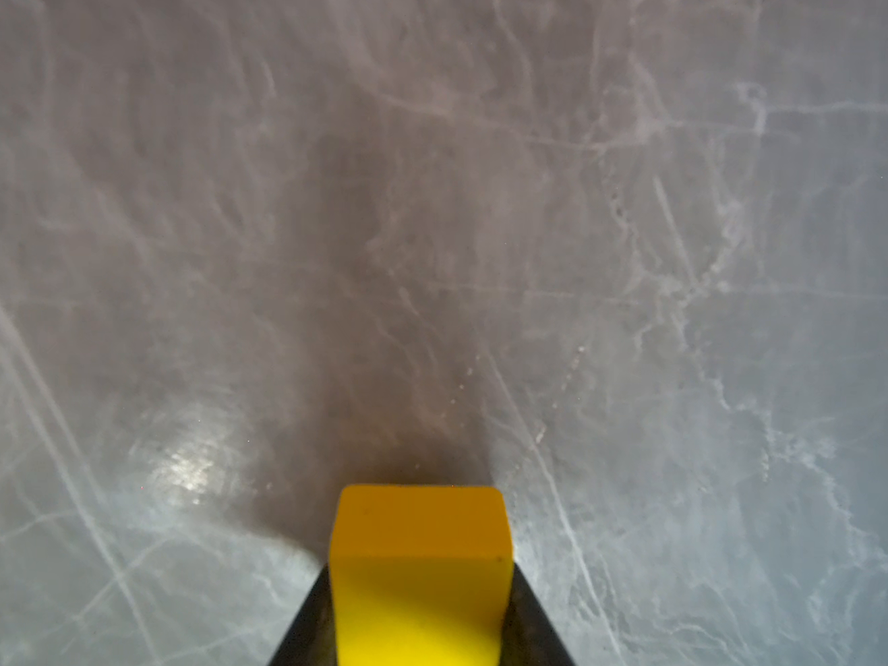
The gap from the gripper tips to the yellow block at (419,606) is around 14 mm.
